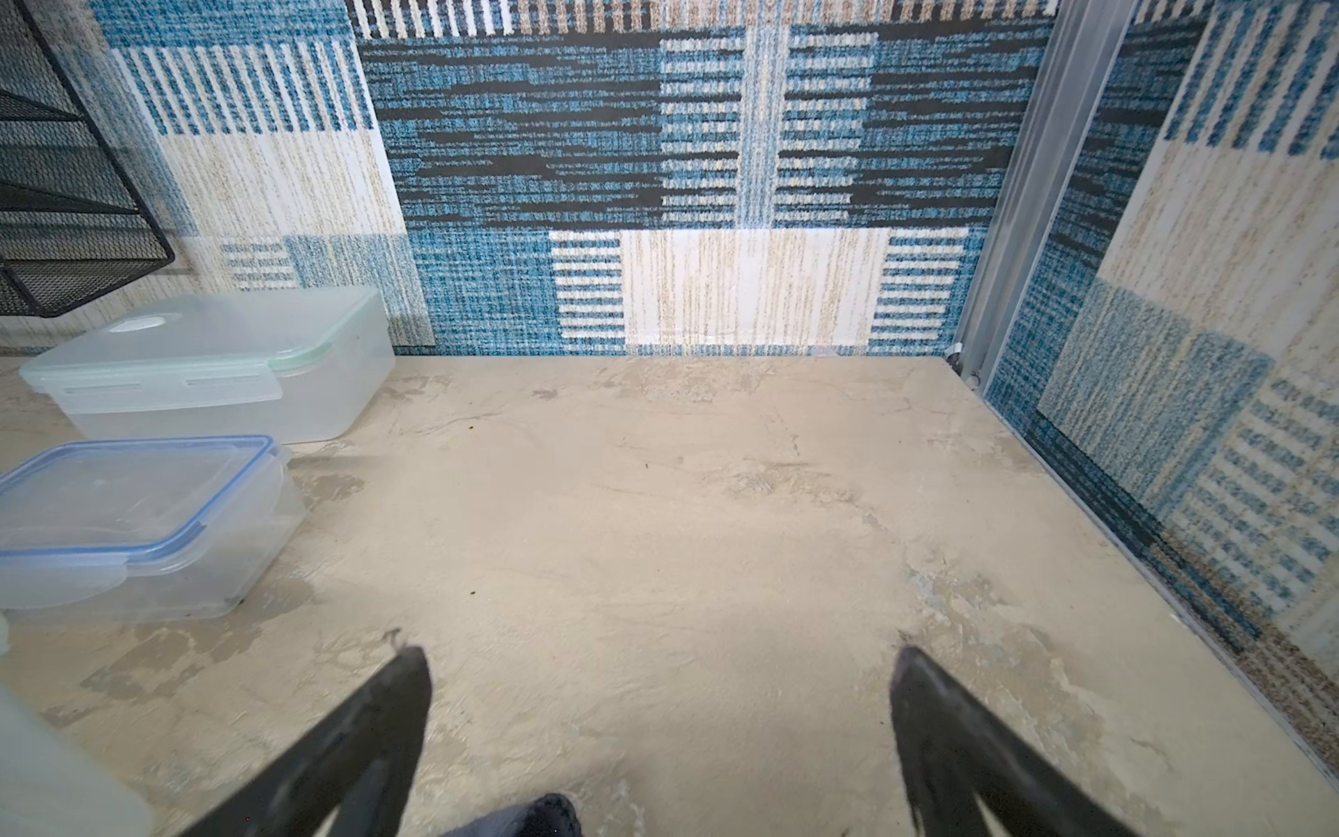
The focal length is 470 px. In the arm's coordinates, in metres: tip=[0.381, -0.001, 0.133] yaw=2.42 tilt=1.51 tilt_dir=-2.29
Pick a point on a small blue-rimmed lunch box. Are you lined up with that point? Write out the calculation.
Small blue-rimmed lunch box: at (146, 530)
Where the gripper would land if it went straight down: below the picture
Gap right in the picture: about -0.245 m
Gap up in the picture: about 0.106 m
Picture right, in the arm's axes = (cos(yaw), sin(yaw)) = (cos(2.42), sin(2.42)) = (-0.751, 0.661)
Picture up, in the arm's axes = (-sin(yaw), cos(yaw)) = (-0.661, -0.751)
Move = gap right * picture right + gap up * picture up = -0.245 * (-0.751, 0.661) + 0.106 * (-0.661, -0.751) = (0.114, -0.242) m
New position = tip + move = (0.381, -0.001) + (0.114, -0.242) = (0.495, -0.243) m
Length of the move = sqrt(0.114^2 + (-0.242)^2) = 0.268 m
Lined up (within 0.02 m)? 0.268 >= 0.02, so no
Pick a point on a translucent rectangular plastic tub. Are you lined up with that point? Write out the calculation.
Translucent rectangular plastic tub: at (258, 361)
Where the gripper would land if it went straight down: below the picture
Gap right in the picture: about -0.280 m
Gap up in the picture: about 0.236 m
Picture right, in the arm's axes = (cos(yaw), sin(yaw)) = (cos(2.42), sin(2.42)) = (-0.751, 0.661)
Picture up, in the arm's axes = (-sin(yaw), cos(yaw)) = (-0.661, -0.751)
Move = gap right * picture right + gap up * picture up = -0.280 * (-0.751, 0.661) + 0.236 * (-0.661, -0.751) = (0.054, -0.362) m
New position = tip + move = (0.381, -0.001) + (0.054, -0.362) = (0.435, -0.363) m
Length of the move = sqrt(0.054^2 + (-0.362)^2) = 0.366 m
Lined up (within 0.02 m)? 0.366 >= 0.02, so no
